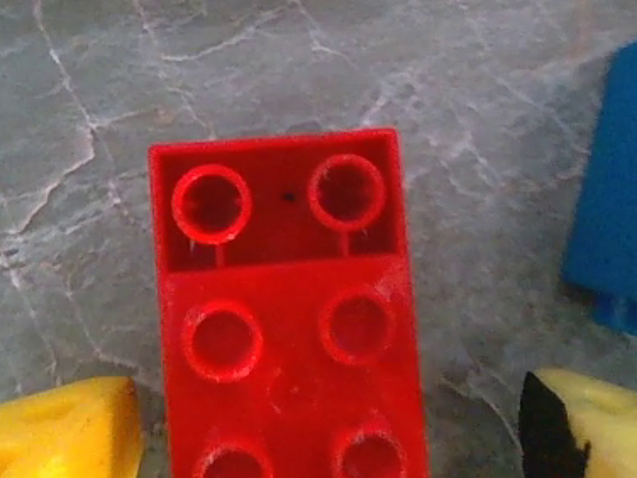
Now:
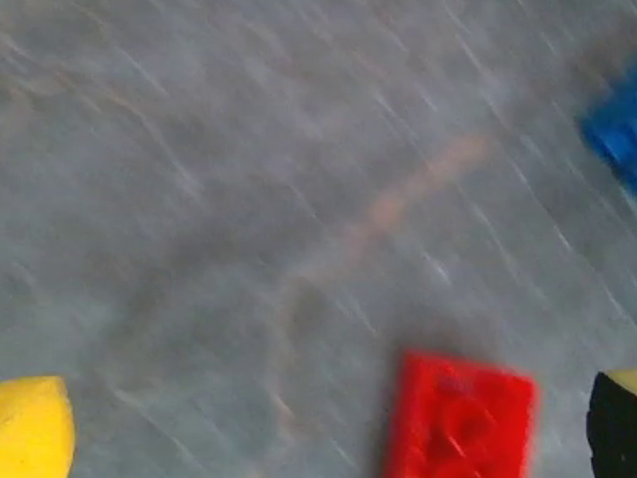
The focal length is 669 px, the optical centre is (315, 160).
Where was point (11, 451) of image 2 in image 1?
on the gripper
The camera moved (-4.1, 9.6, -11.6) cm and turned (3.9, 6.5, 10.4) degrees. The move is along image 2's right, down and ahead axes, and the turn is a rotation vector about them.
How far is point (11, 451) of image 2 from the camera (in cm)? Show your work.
In image 1: it moves with the camera, so can't triangulate
Depth ≈ 8.0 cm
